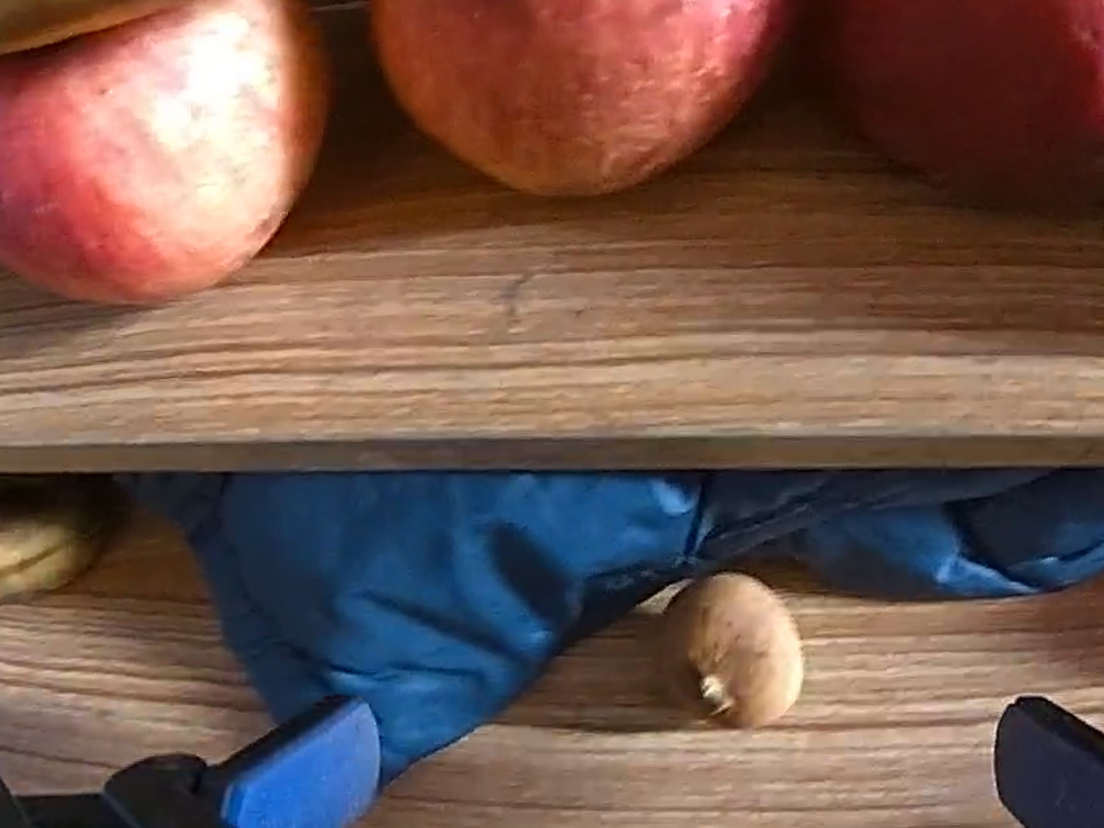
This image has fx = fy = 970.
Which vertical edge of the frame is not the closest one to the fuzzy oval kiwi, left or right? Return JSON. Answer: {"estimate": "left"}
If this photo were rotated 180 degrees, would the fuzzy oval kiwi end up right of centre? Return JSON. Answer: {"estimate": "no"}
